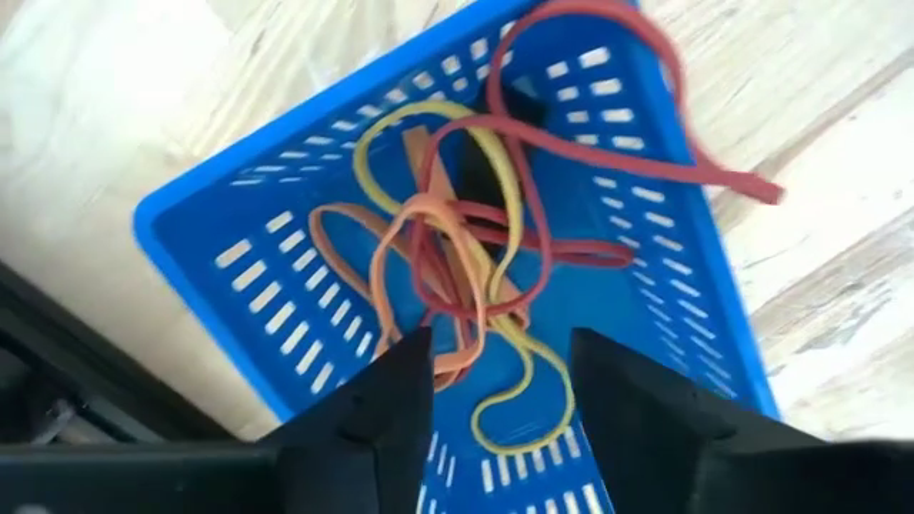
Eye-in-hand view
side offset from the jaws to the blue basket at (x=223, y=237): left 2.8 inches
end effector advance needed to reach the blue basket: 0.6 inches
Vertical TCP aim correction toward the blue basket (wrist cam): up
